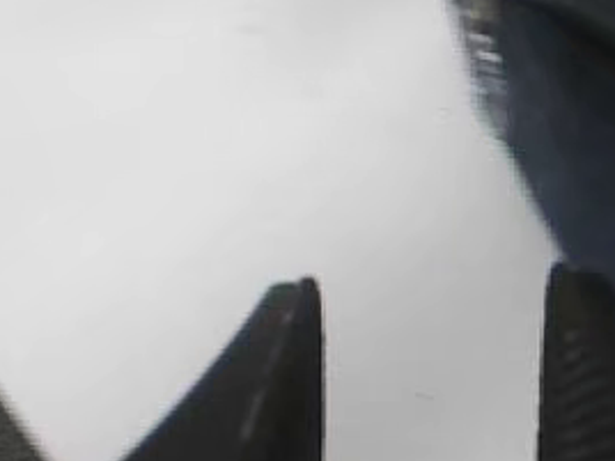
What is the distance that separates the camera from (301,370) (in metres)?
0.104

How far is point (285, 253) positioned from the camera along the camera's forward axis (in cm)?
31.2

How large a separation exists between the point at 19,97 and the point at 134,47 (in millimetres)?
38

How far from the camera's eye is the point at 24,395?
307mm

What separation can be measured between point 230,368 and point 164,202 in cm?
23.2

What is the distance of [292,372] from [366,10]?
0.856 ft

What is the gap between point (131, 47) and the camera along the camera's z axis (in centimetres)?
36.0

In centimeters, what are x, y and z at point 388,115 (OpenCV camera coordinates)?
(2.4, -3.3, 32.6)

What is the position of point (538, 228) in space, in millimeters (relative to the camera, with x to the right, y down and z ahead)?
(62, 0, 299)

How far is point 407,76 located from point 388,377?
0.307 feet

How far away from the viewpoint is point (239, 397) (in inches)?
3.71

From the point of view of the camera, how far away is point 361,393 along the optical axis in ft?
0.943

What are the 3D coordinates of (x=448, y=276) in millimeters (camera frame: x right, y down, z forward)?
(37, 12, 299)

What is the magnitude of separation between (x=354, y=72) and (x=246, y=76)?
33mm

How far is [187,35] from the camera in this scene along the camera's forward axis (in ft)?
1.172

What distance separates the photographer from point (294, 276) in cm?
30.8

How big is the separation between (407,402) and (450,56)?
107 millimetres

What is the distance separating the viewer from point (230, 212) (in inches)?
12.68
